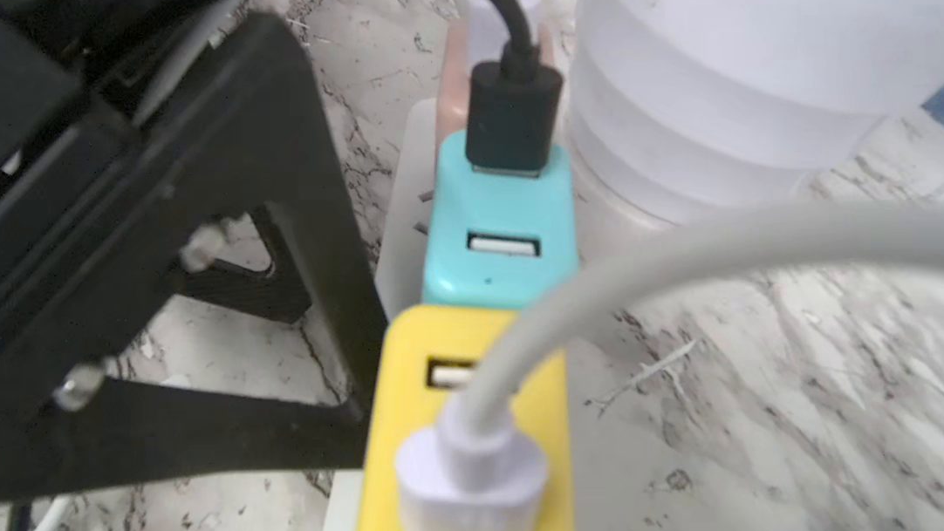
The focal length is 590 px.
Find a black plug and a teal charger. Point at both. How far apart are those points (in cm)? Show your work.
Black plug: at (516, 86), depth ≈ 9.8 cm
Teal charger: at (504, 224), depth ≈ 9.9 cm
Gap across the image ≈ 2.2 cm
Depth gap = 9.9 - 9.8 = 0.1 cm
Distance = sqrt(gap across the image^2 + depth gap^2) = sqrt(2.2^2 + 0.1^2) = 2.2 cm
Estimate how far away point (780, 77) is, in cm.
15.5
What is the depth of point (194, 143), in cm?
7.1
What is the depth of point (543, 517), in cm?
7.1
